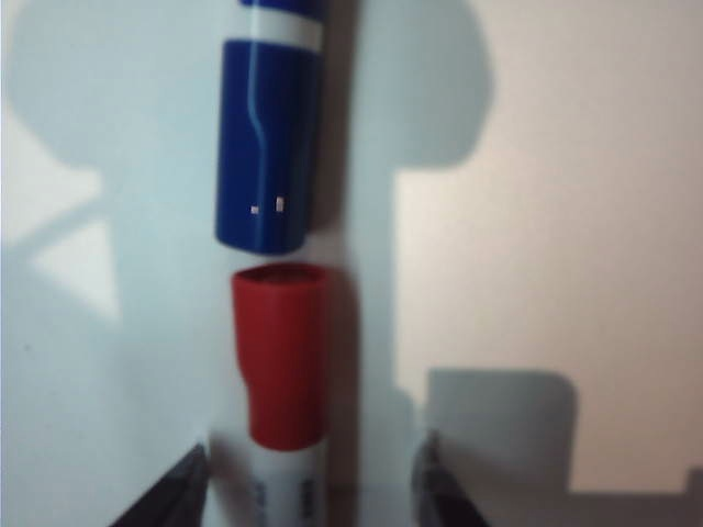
Prompt: Can you tell how far point 471,418 is from the camera?
A) 6 cm
B) 10 cm
Response: B) 10 cm

Prompt: Estimate depth: point 553,163.
A) 8 cm
B) 6 cm
Response: A) 8 cm

Prompt: Report the depth value at point 333,313.
A) 19 cm
B) 4 cm
C) 9 cm
Response: C) 9 cm

Prompt: How far does the camera sit from point 539,131?
A) 8 cm
B) 6 cm
Response: A) 8 cm

